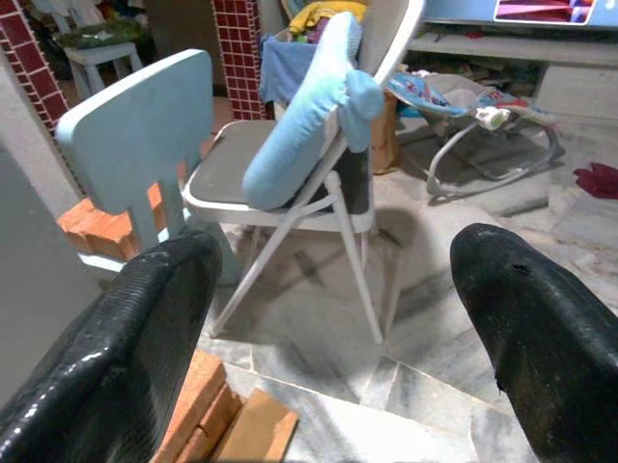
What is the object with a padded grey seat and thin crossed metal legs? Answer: It is a folding chair.
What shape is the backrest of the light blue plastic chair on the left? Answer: It is a rectangle with rounded corners.
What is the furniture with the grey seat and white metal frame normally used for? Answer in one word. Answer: Sitting
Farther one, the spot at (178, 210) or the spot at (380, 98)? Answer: the spot at (178, 210)
